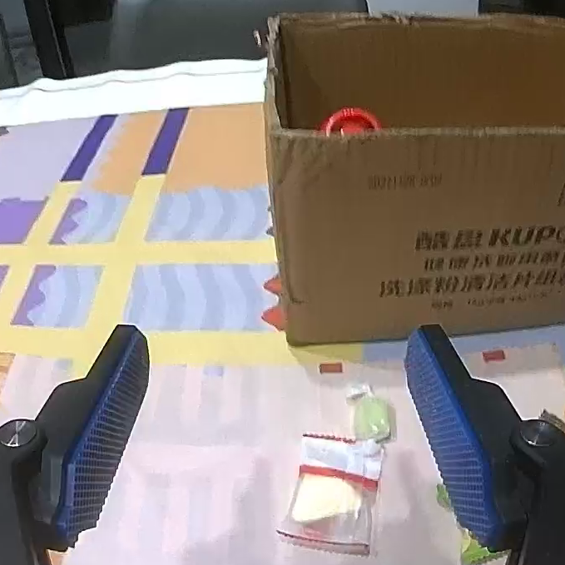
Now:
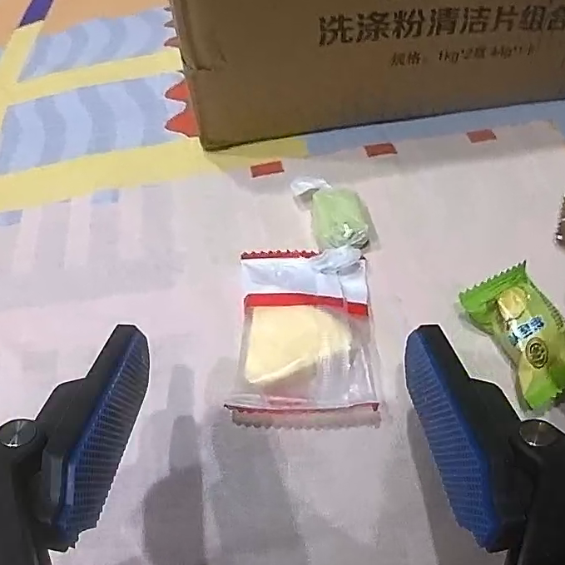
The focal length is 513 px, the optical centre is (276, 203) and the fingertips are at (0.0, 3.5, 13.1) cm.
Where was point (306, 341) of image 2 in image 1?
[333, 500]
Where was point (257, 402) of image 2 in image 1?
[297, 531]
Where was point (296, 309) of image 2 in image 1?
[331, 479]
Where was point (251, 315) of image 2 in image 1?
[302, 478]
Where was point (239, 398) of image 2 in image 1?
[285, 527]
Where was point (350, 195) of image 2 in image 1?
[383, 402]
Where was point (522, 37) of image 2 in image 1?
[536, 289]
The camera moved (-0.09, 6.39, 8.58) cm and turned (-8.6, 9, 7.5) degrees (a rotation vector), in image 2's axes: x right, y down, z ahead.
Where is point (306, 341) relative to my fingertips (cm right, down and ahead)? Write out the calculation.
In image 1: (333, 500)
Lens distortion: too large to triangulate
Depth by eye ≈ 14.7 cm
Right of the camera ≈ 0.9 cm
Down from the camera ≈ 4.1 cm
From the fingertips = (right, down, depth) − fingertips = (0.9, 4.1, 14.7) − (0.0, 3.5, 13.1) = (0.9, 0.6, 1.6) cm
If I closed now, would that point be between the fingertips? maybe
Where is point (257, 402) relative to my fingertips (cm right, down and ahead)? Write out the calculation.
In image 1: (297, 531)
Lens distortion: too large to triangulate
Depth by eye ≈ 13.9 cm
Right of the camera ≈ -0.5 cm
Down from the camera ≈ 5.7 cm
From the fingertips = (right, down, depth) − fingertips = (-0.5, 5.7, 13.9) − (0.0, 3.5, 13.1) = (-0.5, 2.2, 0.8) cm
If I closed now, would that point be between the fingertips? no
